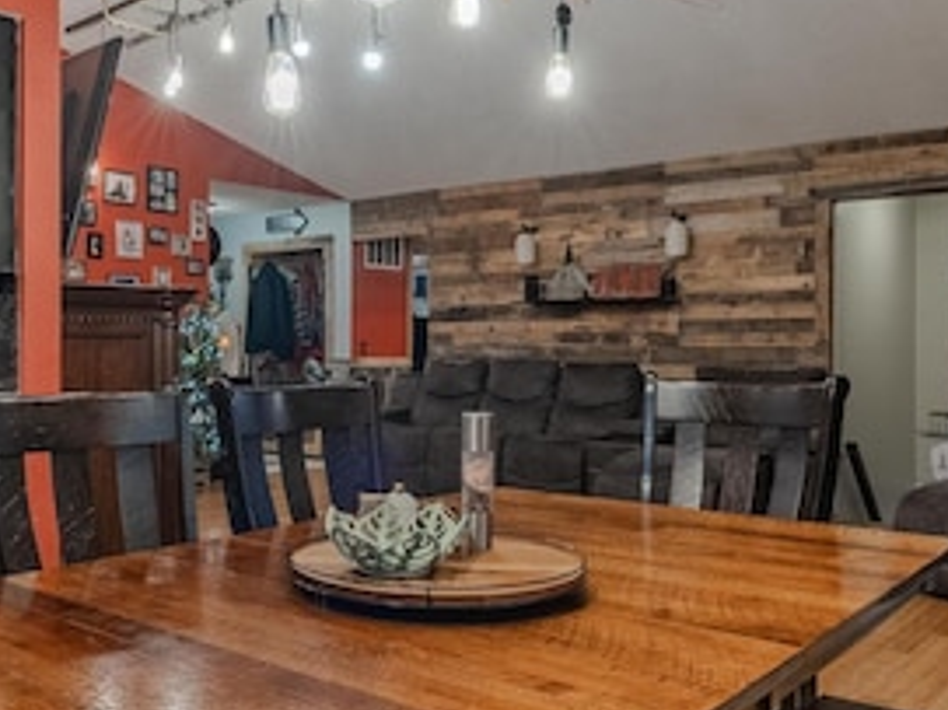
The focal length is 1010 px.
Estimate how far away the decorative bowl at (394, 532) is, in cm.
143.7
